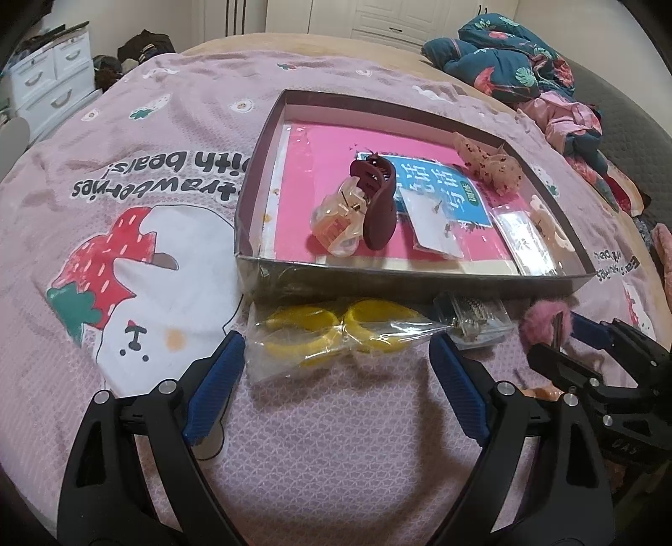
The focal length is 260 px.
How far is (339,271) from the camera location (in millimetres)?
110

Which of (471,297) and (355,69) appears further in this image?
(355,69)

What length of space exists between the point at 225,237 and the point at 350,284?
88mm

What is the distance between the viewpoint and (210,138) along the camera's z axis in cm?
20.0

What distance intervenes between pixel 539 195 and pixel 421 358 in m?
0.265

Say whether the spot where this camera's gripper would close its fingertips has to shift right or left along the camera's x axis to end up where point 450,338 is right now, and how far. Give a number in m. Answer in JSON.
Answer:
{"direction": "right", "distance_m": 0.051}

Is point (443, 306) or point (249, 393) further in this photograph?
point (443, 306)

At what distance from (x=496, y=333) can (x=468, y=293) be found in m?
0.030

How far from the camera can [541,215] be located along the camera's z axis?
191 millimetres

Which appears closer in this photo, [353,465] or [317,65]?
[353,465]

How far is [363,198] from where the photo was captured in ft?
0.487

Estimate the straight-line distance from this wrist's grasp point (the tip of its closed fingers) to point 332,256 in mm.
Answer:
49

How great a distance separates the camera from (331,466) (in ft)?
0.292

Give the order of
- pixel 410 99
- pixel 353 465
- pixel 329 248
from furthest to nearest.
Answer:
1. pixel 410 99
2. pixel 329 248
3. pixel 353 465

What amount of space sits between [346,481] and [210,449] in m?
0.062

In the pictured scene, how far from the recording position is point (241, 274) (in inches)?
4.44

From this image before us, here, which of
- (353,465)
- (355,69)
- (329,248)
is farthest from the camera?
(355,69)

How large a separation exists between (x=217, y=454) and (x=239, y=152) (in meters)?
0.211

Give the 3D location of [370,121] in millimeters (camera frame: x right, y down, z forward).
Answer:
(40, -168, 262)

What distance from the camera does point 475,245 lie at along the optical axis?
0.614 ft

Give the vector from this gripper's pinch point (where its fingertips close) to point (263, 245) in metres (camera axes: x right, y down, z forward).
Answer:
(-0.044, -0.048, 0.023)

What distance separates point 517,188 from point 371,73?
0.364 meters

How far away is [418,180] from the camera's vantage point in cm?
21.7

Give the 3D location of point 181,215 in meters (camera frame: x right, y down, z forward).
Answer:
(-0.107, -0.037, 0.154)

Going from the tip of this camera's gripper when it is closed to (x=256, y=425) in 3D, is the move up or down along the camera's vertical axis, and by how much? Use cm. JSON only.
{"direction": "down", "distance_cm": 3.4}

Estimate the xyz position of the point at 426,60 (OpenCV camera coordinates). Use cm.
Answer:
(49.5, -113.0, 100.7)

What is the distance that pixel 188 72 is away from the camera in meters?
0.330
